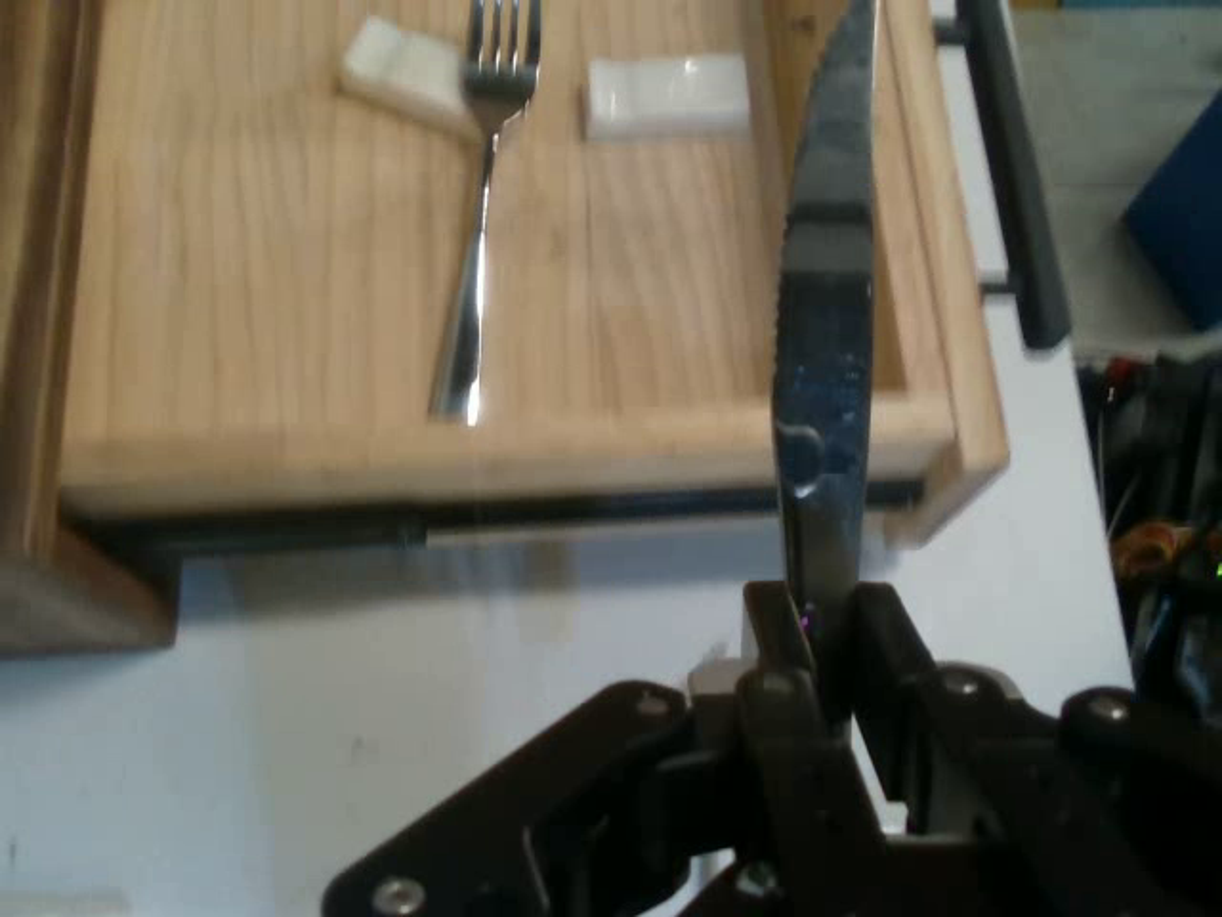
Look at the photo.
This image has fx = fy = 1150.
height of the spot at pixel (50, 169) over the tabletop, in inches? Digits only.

4.0

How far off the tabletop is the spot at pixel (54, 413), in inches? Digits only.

3.9

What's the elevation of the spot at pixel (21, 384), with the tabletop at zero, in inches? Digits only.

4.4

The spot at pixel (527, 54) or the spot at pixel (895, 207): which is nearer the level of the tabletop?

spot at pixel (527, 54)

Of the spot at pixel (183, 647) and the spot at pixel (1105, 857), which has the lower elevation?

spot at pixel (183, 647)

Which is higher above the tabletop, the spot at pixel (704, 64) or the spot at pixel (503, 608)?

spot at pixel (704, 64)

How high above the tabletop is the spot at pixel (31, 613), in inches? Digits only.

2.0

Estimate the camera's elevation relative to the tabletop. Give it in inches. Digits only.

17.9

